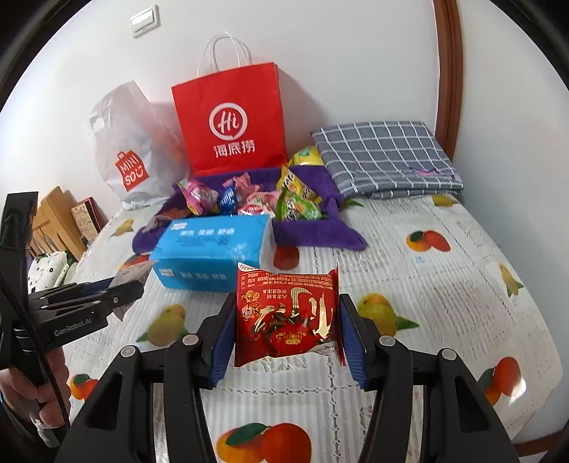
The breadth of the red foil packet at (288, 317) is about 1.8in.
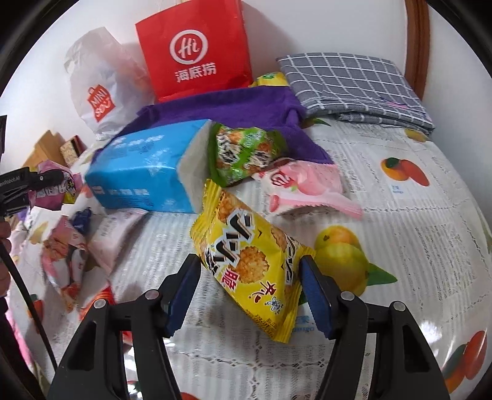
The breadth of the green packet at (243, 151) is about 2.6in.
